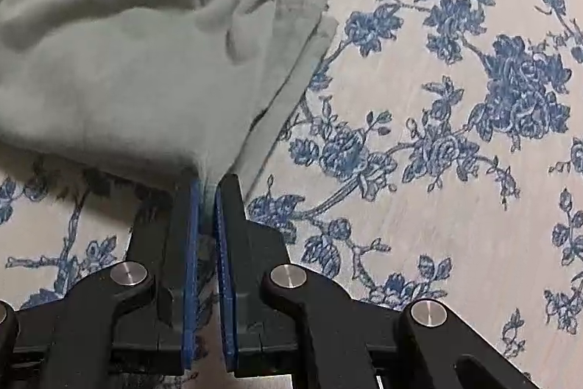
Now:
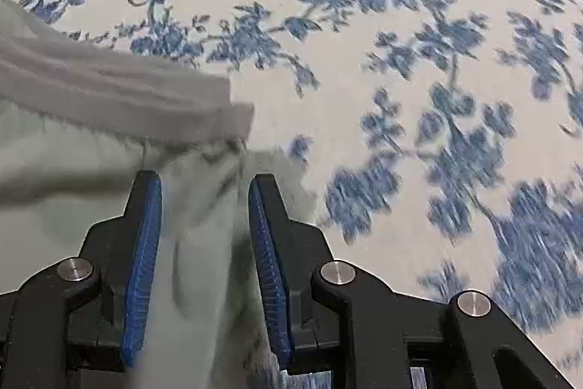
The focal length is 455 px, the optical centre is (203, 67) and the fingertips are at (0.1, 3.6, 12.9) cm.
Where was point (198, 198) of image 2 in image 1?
out of view
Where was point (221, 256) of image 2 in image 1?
[264, 33]
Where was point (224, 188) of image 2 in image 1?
out of view
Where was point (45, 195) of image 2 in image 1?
[122, 9]
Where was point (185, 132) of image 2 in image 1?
out of view
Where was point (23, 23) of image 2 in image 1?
out of view
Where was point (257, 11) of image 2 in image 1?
out of view
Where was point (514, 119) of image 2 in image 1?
out of view
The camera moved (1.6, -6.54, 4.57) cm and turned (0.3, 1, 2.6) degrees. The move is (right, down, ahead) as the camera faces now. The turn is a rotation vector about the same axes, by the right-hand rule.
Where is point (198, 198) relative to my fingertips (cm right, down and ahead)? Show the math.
Same point in image 1: out of view, so can't triangulate
Depth by eye ≈ 13.1 cm
Right of the camera = (x - centre x) × depth / focal length = (198 - 203) × 13.1 / 455 = -0.1 cm
Down from the camera = (y - centre y) × depth / focal length = (198 - 67) × 13.1 / 455 = 3.8 cm
Offset = (right, down, depth) - fingertips = (-0.1, 3.8, 13.1) - (0.1, 3.6, 12.9) = (-0.2, 0.2, 0.2) cm
Would closing now pinch that exact spot? yes
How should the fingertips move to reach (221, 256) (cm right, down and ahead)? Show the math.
Same point in image 1: (264, 33)
Lens distortion: noticeable, but triangulation still works here
Corrected for the turn = (264, 33) rotated by (-0.3, -1, -2.6) degrees = (254, 33)
Parallax in y = 33 - 256 = -223 px
Pixels from centre = 33 - 67 = -34 px
Depth = (focal length × move down - pixels from centre × move ahead) / parallax = (455 × (-6.54) - (-34) × 4.57) / (-223) = (-2975.7 - (-155.38)) / (-223) = -2820.32 / (-223) = 12.6 cm
Right of the camera ≈ 0.5 cm
Down from the camera ≈ 5.6 cm
Offset = (right, down, depth) - fingertips = (0.5, 5.6, 12.6) - (0.1, 3.6, 12.9) = (0.4, 2.0, -0.3) cm
Would closing now pinch that exact spot? maybe
